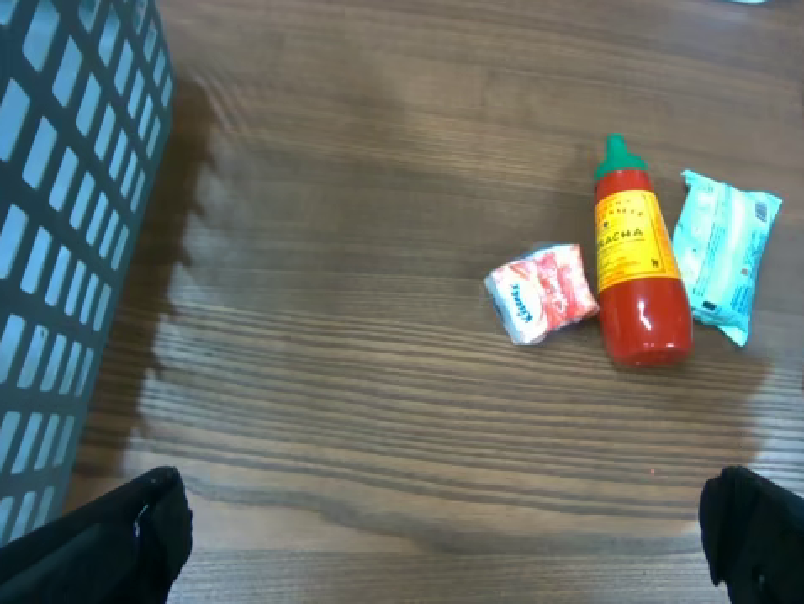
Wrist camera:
Is the gripper currently left of the bottle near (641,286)?
Answer:
Yes
Quick one: left or right to line the gripper up with the package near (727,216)?
Answer:
Right
